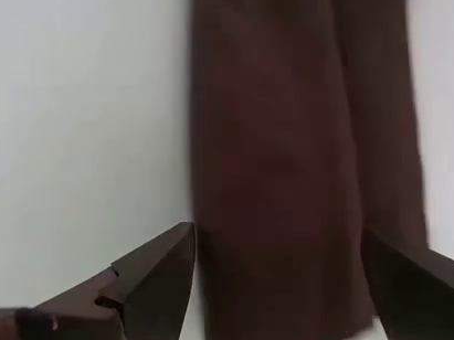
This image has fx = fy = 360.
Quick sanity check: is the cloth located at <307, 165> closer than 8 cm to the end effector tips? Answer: Yes
